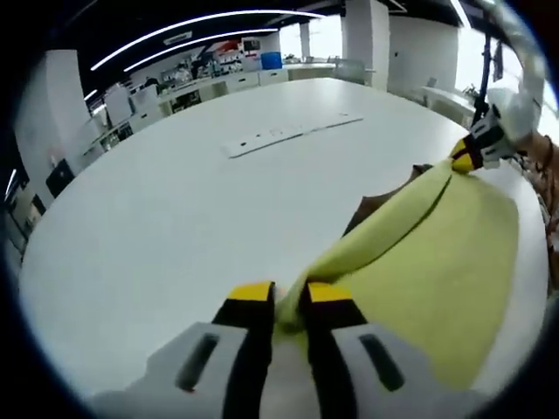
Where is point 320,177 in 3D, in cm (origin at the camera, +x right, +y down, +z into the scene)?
(3.9, -3.3, 21.4)

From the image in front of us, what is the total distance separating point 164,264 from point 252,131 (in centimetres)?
28.1

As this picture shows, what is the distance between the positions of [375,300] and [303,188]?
137 millimetres

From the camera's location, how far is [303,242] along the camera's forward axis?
0.504 feet

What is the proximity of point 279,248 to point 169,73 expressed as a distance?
604.9cm

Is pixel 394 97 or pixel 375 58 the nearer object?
pixel 394 97

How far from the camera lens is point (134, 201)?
21.8cm

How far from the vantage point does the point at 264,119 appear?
37.8 cm

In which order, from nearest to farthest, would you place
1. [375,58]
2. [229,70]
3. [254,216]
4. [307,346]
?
[307,346]
[254,216]
[375,58]
[229,70]

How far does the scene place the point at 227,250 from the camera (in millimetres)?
153

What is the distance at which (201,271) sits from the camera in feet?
0.455

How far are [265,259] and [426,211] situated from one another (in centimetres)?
16.8

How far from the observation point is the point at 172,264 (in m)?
0.143

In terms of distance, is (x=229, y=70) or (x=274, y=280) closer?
(x=274, y=280)

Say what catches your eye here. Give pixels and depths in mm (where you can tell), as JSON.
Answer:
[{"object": "pale yellow garment", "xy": [419, 262], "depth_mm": 120}, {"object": "dark brown template", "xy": [377, 206]}, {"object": "long white power strip", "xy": [293, 133], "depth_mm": 307}, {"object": "white table", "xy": [175, 218], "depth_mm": 185}]

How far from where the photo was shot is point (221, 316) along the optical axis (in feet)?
0.241

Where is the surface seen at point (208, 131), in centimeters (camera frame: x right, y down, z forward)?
(-18.0, -17.0, 37.0)

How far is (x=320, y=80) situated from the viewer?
78.3 cm
